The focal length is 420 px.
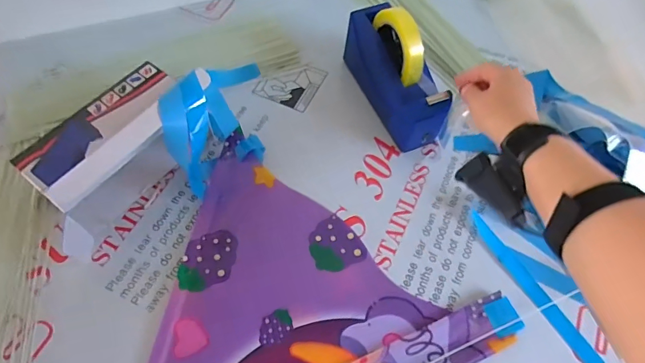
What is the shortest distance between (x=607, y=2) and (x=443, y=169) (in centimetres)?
50.6

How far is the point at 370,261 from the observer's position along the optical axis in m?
0.520

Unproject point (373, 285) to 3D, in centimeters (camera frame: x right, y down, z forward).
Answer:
(6.2, 12.5, 50.5)

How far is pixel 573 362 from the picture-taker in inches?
18.26

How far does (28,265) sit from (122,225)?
4.48 inches

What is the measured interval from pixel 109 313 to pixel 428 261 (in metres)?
0.385

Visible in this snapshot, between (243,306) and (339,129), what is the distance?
0.285 m

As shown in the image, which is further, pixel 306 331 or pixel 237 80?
pixel 237 80

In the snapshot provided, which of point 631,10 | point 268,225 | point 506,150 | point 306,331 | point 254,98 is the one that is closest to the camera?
point 506,150

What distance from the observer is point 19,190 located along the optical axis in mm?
554

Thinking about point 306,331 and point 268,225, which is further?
point 268,225

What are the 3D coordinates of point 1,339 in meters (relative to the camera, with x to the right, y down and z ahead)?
(-0.360, 0.178, 0.468)

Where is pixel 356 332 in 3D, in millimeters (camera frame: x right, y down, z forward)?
(39, 173, 478)

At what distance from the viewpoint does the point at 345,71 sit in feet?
2.218

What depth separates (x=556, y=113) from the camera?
0.624m

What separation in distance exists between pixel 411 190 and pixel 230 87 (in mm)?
322

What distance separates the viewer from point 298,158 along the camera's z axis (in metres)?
0.593

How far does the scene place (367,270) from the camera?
20.24 inches

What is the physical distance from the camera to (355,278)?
0.510 metres

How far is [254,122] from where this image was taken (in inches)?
24.49

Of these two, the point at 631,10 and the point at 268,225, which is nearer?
the point at 268,225

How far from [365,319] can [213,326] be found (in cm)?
17.3

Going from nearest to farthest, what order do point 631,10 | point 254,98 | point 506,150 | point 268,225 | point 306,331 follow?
point 506,150 → point 306,331 → point 268,225 → point 254,98 → point 631,10
